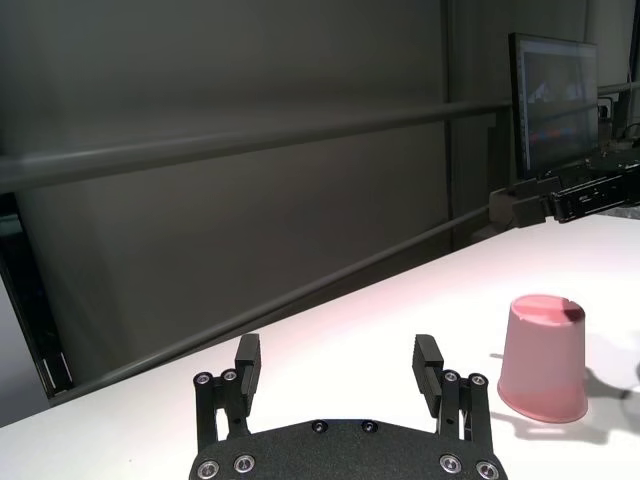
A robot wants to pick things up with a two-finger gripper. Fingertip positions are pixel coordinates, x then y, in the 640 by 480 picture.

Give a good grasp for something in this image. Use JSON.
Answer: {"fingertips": [[492, 334], [601, 352]]}

